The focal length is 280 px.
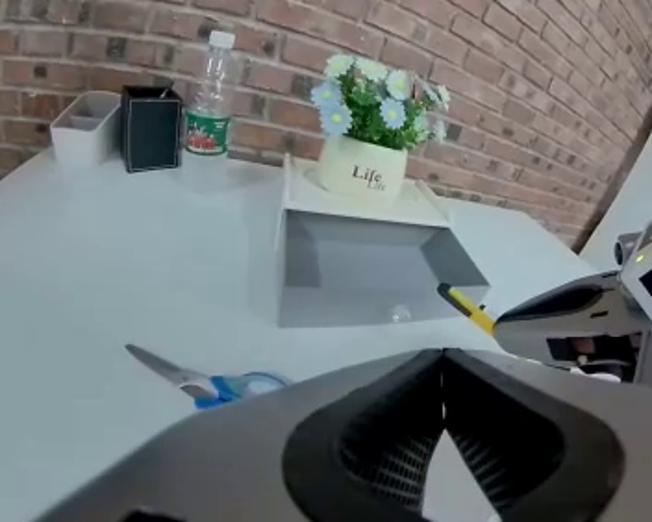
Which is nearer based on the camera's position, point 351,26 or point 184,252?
point 184,252

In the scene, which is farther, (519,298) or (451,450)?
(519,298)

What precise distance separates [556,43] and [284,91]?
0.709 m

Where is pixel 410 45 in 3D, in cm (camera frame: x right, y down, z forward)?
(14.0, -43.5, 44.6)

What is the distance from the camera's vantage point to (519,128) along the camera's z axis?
1.913 ft

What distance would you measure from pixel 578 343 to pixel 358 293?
0.187m

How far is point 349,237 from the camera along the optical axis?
395 millimetres

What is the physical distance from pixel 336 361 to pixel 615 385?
0.778 ft

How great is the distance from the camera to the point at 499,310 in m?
0.354

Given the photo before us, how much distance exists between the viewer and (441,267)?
1.251 feet

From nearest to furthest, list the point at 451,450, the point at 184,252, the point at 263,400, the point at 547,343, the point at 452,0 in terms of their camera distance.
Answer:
the point at 263,400, the point at 547,343, the point at 451,450, the point at 184,252, the point at 452,0

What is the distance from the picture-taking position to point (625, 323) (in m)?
0.096

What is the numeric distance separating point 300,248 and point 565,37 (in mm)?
851

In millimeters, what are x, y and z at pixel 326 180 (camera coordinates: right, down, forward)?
(-2, -105, 367)

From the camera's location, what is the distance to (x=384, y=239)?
0.406 metres

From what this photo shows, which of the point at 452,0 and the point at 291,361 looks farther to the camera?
the point at 452,0

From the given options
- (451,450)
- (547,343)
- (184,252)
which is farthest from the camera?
(184,252)

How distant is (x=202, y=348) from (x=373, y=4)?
1.934 feet

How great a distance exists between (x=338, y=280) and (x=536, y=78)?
726 mm

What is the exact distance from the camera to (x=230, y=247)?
0.366 m

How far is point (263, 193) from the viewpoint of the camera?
0.487 m

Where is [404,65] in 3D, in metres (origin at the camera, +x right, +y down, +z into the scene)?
(0.136, -0.402, 0.474)

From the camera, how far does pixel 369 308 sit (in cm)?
28.5
